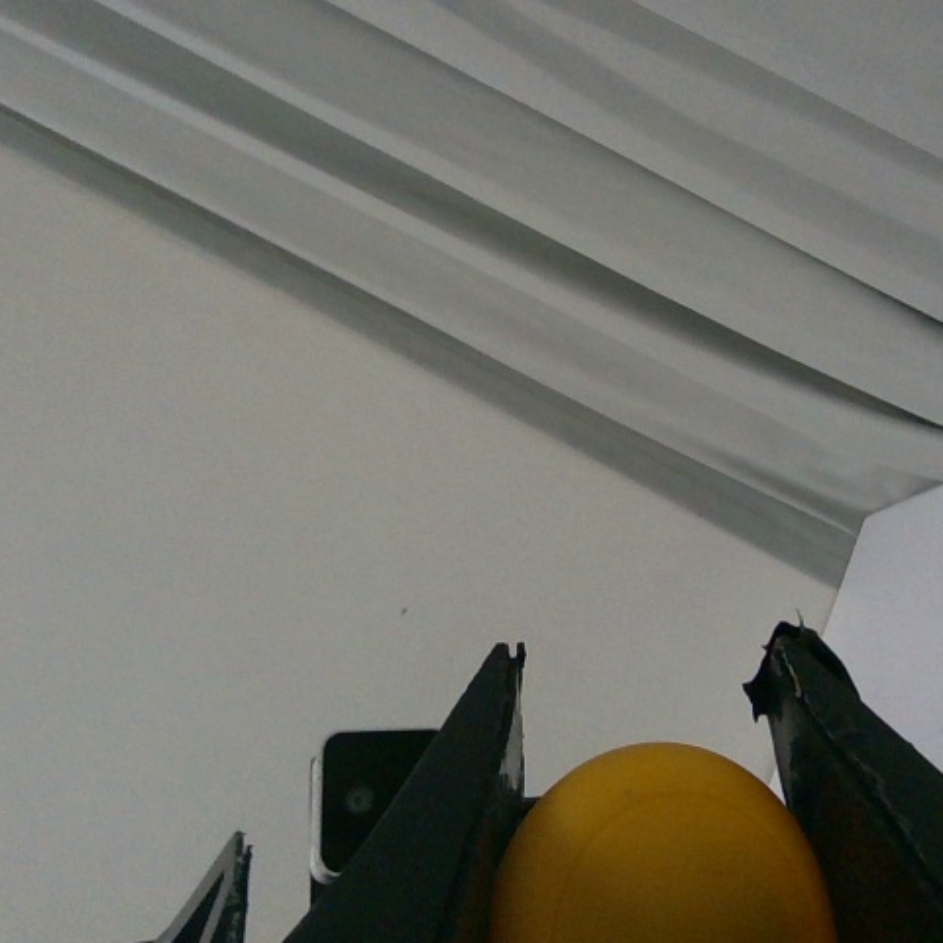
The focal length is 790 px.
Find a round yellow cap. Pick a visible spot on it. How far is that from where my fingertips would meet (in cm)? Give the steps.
Where the fingertips would meet: pixel (609, 656), depth ≈ 10.0 cm
Round yellow cap: pixel (659, 845), depth ≈ 7.6 cm
Ahead = object depth − fingertip depth = 7.6 − 10.0 = -2.4 cm
Right of the fingertips ≈ 0.3 cm
Down from the fingertips ≈ 1.3 cm
Total distance = √(ahead² + right² + down²) = √((-2.4)² + 0.3² + 1.3²) = 2.7 cm
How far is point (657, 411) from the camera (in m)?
0.822
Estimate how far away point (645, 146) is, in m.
0.490
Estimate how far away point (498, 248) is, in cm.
65.8
